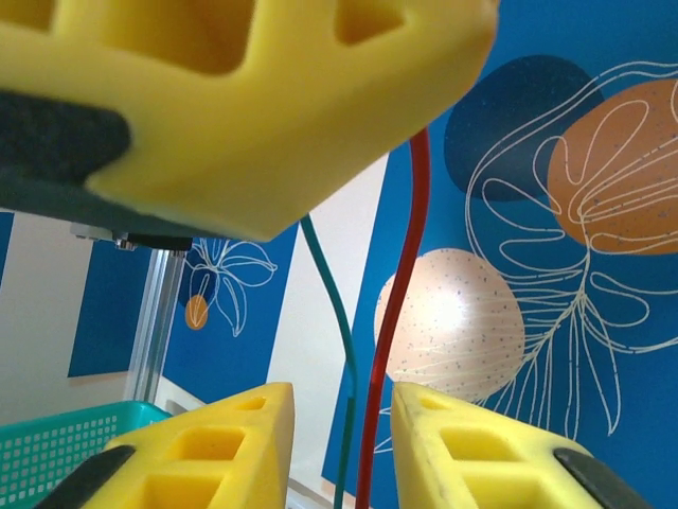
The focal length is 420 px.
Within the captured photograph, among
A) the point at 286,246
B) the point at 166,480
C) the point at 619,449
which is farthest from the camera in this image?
the point at 286,246

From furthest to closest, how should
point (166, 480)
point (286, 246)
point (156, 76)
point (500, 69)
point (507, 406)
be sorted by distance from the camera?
point (286, 246) → point (500, 69) → point (507, 406) → point (166, 480) → point (156, 76)

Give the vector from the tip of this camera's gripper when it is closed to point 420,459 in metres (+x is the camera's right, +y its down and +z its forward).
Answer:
(0.012, -0.001, -0.029)

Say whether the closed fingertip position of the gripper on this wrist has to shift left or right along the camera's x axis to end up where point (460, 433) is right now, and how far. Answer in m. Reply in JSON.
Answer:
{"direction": "right", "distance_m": 0.020}

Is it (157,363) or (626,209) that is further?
(157,363)

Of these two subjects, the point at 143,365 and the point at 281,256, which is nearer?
the point at 281,256

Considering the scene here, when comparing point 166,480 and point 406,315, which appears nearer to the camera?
point 166,480

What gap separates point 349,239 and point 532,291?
23.0 centimetres

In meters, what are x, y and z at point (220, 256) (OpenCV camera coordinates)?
(-0.192, 0.003, 0.690)

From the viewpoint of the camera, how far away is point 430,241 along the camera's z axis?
47.9 cm

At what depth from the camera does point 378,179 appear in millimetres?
529

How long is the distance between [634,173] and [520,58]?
0.170 m

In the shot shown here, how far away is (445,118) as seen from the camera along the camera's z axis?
48.6cm

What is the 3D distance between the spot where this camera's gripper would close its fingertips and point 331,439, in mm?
476

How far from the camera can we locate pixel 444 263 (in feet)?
1.528

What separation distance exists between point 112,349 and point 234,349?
23.2 centimetres

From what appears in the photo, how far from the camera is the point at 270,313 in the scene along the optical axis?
0.610 m

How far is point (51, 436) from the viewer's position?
564 millimetres

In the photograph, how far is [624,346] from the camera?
0.361 m

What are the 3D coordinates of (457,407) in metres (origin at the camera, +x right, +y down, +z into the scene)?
(0.023, 0.029, 0.078)

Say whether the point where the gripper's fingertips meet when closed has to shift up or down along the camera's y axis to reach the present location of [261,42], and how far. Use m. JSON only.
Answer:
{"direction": "up", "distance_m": 0.050}

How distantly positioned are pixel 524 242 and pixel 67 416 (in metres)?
0.641

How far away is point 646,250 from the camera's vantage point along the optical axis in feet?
1.181

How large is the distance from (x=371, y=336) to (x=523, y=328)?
6.94 inches

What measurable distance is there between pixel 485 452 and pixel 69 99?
7.8cm

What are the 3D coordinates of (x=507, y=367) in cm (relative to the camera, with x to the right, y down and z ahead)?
(17.1, 11.3, 41.5)

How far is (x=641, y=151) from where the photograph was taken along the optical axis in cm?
37.1
